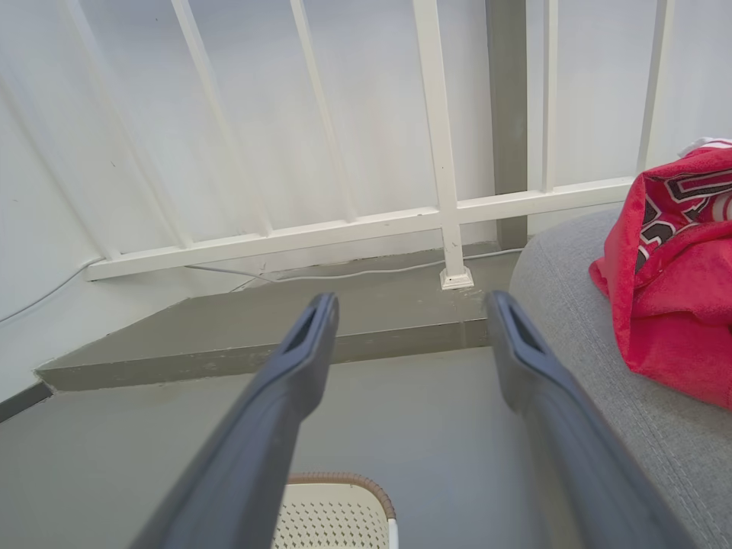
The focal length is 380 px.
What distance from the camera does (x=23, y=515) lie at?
66.8 cm

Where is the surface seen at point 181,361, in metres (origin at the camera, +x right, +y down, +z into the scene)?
(-0.410, 0.195, 0.864)

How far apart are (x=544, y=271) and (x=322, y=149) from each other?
2.356 feet

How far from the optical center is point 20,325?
2.908 ft

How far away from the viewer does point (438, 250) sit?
1.014 metres

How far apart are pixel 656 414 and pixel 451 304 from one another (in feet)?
1.843

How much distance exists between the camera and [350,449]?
63.3 cm

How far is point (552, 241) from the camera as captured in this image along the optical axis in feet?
1.455

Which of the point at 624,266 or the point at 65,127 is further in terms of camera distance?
the point at 65,127

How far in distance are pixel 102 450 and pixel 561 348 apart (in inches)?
34.18

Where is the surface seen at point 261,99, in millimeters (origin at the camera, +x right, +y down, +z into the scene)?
(-253, -430, 930)

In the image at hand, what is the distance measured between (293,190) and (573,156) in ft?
2.441

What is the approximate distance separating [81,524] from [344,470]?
1.470ft

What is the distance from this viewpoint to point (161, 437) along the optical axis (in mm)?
758

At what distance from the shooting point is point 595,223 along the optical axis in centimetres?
42.3

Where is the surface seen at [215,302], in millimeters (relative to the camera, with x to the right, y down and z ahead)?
(-401, 75, 1036)

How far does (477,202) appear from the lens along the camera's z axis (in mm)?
763

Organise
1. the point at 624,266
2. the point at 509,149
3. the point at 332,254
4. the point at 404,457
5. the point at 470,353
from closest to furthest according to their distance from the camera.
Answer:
the point at 624,266 → the point at 404,457 → the point at 470,353 → the point at 509,149 → the point at 332,254

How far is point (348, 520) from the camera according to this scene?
1.537ft

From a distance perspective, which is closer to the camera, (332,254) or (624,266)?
(624,266)

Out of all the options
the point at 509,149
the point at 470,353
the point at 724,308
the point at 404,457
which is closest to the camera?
the point at 724,308

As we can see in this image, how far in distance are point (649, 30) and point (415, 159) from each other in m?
0.590

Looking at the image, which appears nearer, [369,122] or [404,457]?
[404,457]
